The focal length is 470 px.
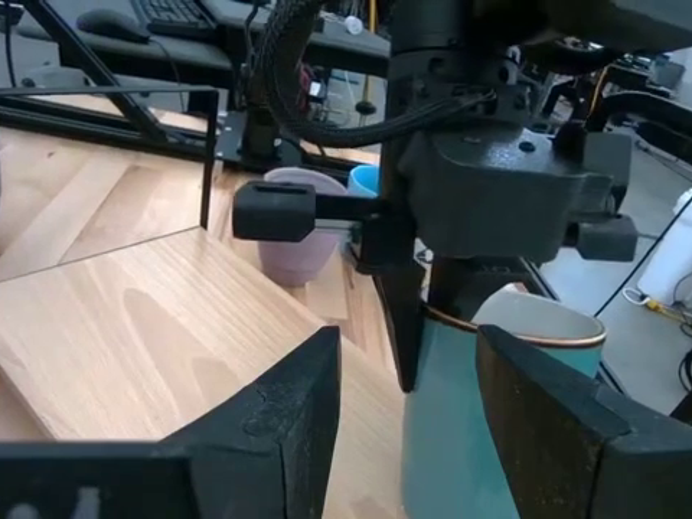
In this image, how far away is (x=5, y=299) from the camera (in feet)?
1.108

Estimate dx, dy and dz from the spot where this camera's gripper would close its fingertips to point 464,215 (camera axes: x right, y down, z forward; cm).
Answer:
(2.8, -3.6, 6.2)

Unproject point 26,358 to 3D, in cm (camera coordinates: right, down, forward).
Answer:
(-20.3, 6.3, 30.5)

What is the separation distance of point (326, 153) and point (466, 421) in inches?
25.45

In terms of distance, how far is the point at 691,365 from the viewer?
2065mm

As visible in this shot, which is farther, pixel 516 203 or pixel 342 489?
pixel 342 489

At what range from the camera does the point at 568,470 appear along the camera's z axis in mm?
66

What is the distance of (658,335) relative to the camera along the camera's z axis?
2303 millimetres

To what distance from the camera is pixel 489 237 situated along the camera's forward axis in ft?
0.564

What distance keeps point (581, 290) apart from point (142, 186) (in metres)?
2.490

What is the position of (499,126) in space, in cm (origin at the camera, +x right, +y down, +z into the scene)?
(6.3, -5.5, 18.8)

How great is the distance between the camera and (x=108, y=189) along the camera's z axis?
0.577 metres

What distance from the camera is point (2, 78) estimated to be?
69.9 centimetres

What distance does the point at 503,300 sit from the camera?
0.245 meters

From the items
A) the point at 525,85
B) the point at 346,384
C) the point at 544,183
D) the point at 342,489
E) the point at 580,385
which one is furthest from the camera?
the point at 346,384

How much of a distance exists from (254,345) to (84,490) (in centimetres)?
33.0

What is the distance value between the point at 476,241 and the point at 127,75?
0.946m

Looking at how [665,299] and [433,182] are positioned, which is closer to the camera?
[433,182]

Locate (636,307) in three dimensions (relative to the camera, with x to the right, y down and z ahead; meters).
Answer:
(1.614, 0.267, 2.487)

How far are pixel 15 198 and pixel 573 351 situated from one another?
1.861ft

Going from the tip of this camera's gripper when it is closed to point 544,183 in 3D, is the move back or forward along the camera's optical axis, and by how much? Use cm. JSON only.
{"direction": "forward", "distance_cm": 5.5}

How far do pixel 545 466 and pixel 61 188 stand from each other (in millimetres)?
615

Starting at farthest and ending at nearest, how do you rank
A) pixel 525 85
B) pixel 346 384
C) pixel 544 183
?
pixel 346 384, pixel 525 85, pixel 544 183

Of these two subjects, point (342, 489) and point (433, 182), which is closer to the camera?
point (433, 182)

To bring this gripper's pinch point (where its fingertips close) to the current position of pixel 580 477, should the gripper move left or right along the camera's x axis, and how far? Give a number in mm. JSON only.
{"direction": "right", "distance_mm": 17}

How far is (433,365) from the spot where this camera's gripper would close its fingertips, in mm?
125

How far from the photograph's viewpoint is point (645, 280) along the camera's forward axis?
2.589 metres
